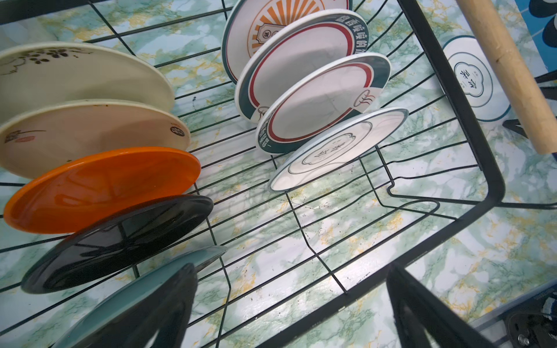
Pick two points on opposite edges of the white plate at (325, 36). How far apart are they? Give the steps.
Real size ≈ 14.9 cm
Opposite edges: (234, 99), (359, 16)
Apparent size = √((359 − 234)² + (99 − 16)²) = 150 px
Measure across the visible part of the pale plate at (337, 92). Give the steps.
Real size ≈ 16.1 cm
Opposite edges: (256, 137), (389, 63)
Apparent size = √((389 − 256)² + (137 − 63)²) = 152 px
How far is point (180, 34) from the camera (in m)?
0.333
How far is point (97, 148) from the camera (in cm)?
21.5
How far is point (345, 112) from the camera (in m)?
0.296
